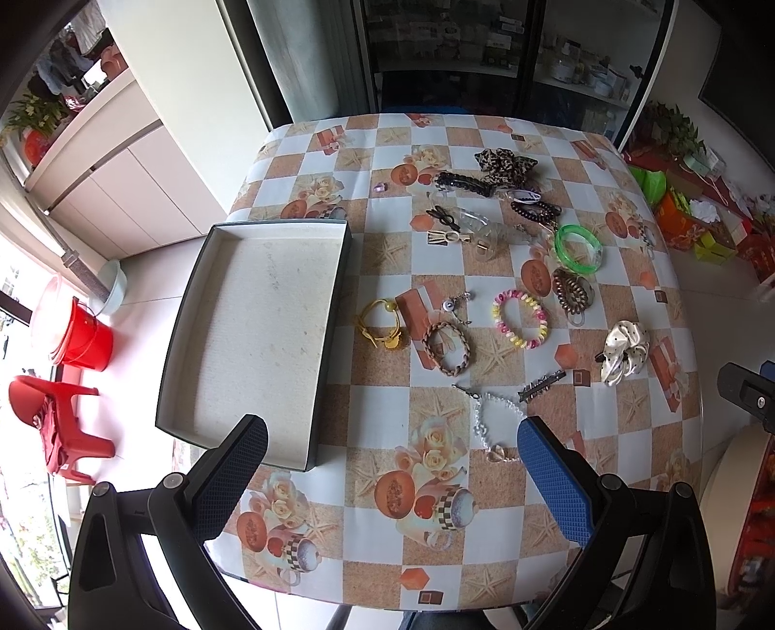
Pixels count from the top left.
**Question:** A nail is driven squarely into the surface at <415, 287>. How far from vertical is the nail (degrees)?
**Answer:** 0 deg

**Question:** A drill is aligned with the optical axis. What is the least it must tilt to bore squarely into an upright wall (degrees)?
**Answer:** 67 deg

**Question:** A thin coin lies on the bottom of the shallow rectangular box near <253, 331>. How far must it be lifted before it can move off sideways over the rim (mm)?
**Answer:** 28 millimetres

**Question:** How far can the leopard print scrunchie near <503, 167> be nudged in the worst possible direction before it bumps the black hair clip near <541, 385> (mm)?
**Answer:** 247 millimetres

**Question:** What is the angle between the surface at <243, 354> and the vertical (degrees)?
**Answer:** 87 deg

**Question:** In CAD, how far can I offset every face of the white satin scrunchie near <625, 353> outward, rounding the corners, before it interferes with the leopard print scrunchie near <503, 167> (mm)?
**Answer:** 225 millimetres

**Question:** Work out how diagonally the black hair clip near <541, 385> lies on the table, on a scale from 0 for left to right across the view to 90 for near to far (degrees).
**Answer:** 23 deg

